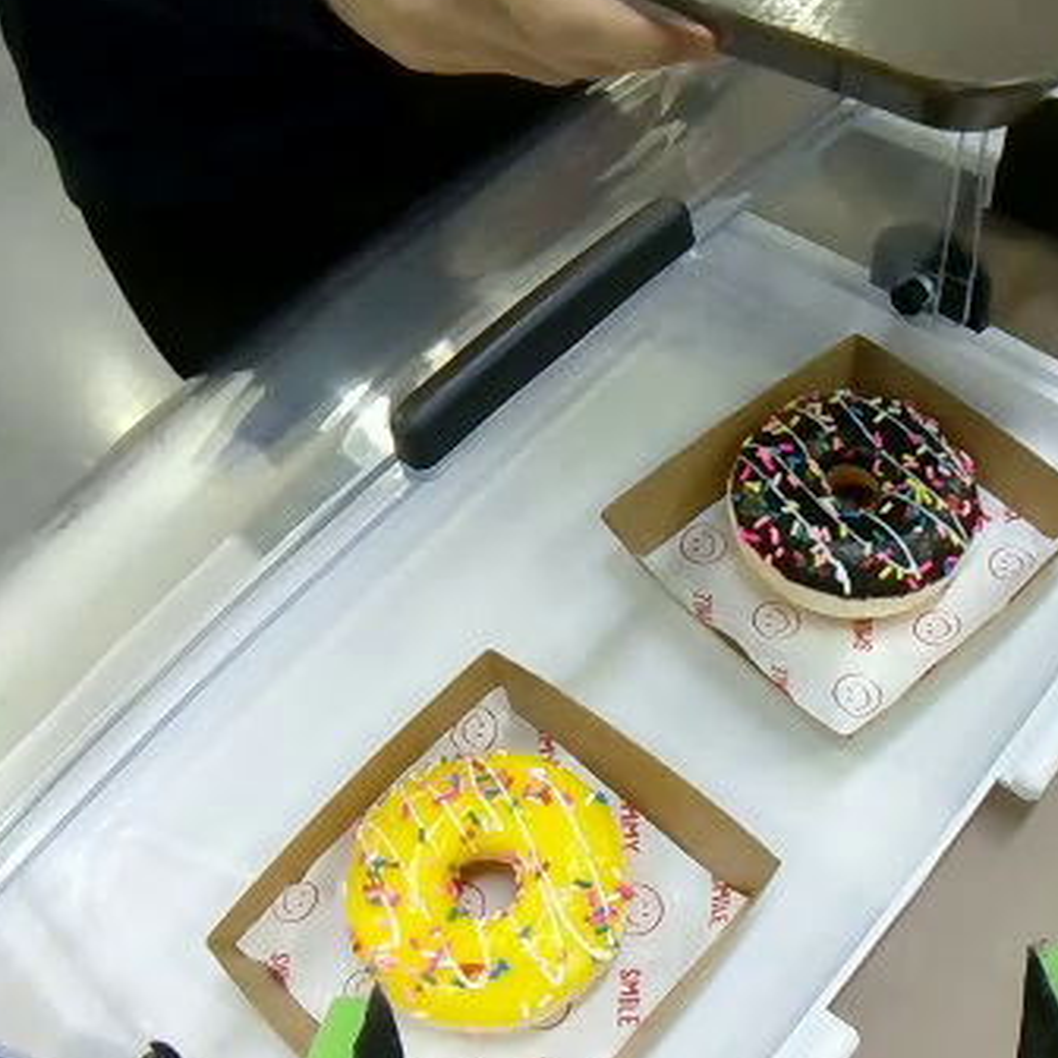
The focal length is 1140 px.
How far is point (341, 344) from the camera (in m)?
0.261
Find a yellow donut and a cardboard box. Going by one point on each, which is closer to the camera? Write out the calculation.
Yellow donut: pixel (451, 968), depth ≈ 33.8 cm
Cardboard box: pixel (628, 769), depth ≈ 38.1 cm
Compare the depths: 33.8 < 38.1
Answer: yellow donut
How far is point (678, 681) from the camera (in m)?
0.418
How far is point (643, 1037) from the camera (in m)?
0.345
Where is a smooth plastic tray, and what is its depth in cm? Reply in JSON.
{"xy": [458, 558], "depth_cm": 45.6}
